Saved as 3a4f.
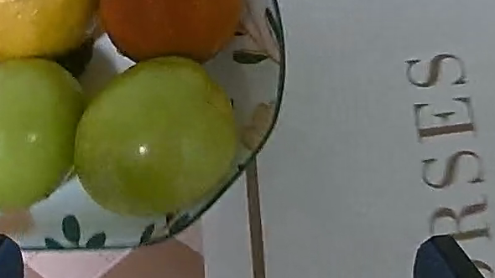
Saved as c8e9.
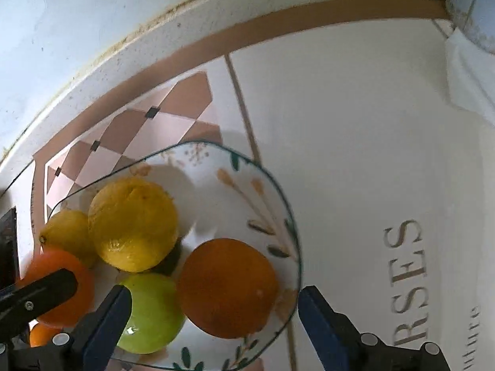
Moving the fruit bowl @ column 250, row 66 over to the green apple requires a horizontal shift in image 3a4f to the left.
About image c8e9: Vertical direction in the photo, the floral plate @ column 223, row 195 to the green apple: down.
